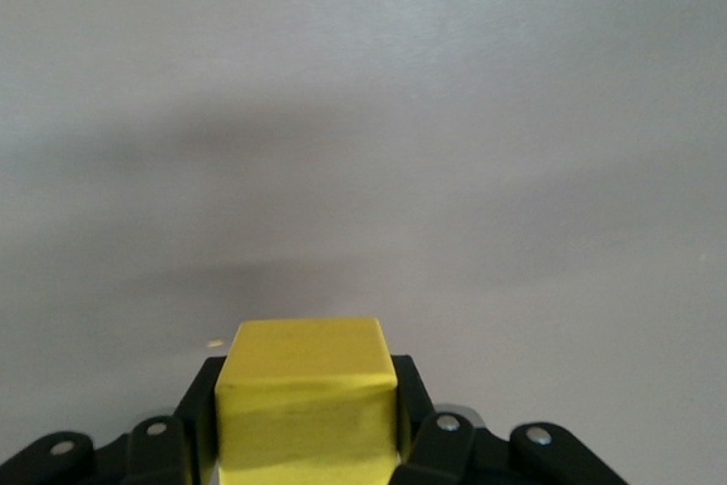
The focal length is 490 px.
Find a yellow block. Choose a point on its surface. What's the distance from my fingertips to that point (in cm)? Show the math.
Where the fingertips would meet: pixel (310, 378), depth ≈ 16.4 cm
Yellow block: pixel (305, 408), depth ≈ 12.7 cm
Forward = object depth - fingertip depth = 12.7 - 16.4 = -3.7 cm
Right of the fingertips ≈ 0.1 cm
Down from the fingertips ≈ -0.6 cm
Total distance = sqrt(forward^2 + right^2 + down^2) = sqrt((-3.7)^2 + 0.1^2 + (-0.6)^2) = 3.7 cm
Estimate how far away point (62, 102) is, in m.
0.260
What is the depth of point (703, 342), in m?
0.313
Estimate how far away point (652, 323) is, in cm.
30.8
